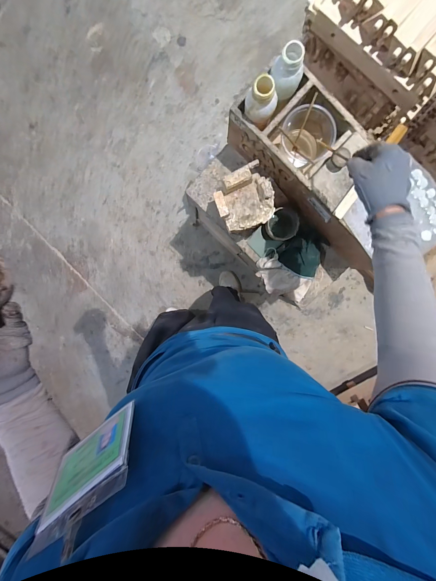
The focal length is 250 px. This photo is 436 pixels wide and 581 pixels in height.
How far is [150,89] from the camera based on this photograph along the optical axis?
3.979ft

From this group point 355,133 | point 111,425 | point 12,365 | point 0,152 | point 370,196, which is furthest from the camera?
point 0,152

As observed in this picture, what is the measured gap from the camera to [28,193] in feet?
4.393

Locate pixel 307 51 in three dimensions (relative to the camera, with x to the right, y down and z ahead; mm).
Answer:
(213, -568, 596)

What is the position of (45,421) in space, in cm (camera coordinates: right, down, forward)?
(-23.1, 17.6, 33.8)

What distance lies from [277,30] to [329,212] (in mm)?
1215

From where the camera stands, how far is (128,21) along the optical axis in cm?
118.0

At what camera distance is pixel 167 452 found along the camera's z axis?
0.215m

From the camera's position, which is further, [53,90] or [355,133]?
[53,90]

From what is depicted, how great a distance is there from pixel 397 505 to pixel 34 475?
15.60 inches

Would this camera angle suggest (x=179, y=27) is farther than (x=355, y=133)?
Yes

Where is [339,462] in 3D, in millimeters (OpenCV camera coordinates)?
(88, 125, 183)

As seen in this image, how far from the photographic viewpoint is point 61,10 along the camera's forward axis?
1.214 metres

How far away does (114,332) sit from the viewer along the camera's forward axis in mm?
1447

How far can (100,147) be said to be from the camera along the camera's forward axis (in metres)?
1.271

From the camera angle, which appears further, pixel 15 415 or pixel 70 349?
pixel 70 349

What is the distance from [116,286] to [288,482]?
1.349 m

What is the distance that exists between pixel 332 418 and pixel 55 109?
67.66 inches

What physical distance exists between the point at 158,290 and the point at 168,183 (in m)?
0.558

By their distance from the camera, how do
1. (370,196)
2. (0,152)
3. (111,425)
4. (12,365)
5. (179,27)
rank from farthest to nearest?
(0,152) > (179,27) > (370,196) > (12,365) > (111,425)

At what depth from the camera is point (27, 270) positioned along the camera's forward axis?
1394 millimetres

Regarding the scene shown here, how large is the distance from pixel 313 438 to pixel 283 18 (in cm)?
169.9

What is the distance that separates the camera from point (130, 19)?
1177 millimetres
